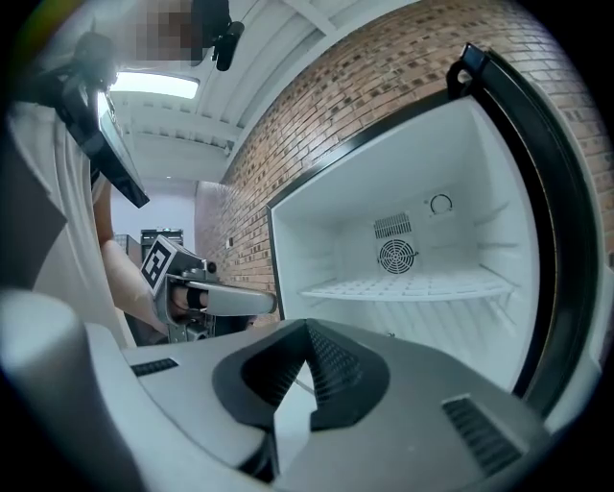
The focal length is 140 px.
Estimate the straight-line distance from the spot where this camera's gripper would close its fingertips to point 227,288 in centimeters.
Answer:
8.6

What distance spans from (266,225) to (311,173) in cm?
82.4

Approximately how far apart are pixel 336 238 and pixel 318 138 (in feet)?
1.862

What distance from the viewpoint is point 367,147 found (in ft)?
0.508

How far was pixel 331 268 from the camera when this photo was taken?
40.8 centimetres

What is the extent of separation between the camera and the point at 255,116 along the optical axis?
3.699 feet

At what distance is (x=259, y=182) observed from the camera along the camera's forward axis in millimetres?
1072

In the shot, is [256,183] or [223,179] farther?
[223,179]

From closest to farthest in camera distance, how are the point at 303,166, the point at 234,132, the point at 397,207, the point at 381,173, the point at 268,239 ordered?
the point at 381,173, the point at 397,207, the point at 303,166, the point at 268,239, the point at 234,132

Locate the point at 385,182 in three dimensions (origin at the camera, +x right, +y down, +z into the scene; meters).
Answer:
(0.145, -0.112, 0.231)

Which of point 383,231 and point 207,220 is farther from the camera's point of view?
point 207,220

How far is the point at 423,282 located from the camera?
19.4 centimetres

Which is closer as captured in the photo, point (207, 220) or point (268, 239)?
point (268, 239)

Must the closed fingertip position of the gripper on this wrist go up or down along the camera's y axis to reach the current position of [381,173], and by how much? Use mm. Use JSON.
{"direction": "up", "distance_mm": 168}

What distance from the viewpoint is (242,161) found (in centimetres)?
135.8

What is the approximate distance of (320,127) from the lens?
24.86 inches

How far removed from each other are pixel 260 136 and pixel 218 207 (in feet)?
4.533

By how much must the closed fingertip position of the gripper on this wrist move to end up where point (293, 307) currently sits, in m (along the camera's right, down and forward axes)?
(-0.020, 0.091, 0.202)

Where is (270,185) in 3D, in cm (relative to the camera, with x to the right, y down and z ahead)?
(-24.8, -40.8, 96.4)

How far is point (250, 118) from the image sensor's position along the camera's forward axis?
45.92 inches

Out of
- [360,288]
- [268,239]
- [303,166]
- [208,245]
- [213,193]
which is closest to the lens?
[360,288]

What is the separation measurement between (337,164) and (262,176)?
1020 mm

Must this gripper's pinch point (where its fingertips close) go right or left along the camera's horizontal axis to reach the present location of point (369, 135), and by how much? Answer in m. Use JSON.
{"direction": "right", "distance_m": 0.089}

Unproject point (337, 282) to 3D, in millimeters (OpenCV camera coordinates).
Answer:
(87, 107, 380)

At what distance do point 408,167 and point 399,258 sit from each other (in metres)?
0.203

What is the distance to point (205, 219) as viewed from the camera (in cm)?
284.4

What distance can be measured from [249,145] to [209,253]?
7.351 feet
